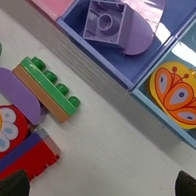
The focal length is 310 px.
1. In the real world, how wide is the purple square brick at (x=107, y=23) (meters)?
I'd say 0.036 meters.
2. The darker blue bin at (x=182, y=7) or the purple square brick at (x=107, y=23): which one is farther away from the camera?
The darker blue bin, I'd say.
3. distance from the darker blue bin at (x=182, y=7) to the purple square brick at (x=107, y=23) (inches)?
Roughly 3.4 inches in a straight line.
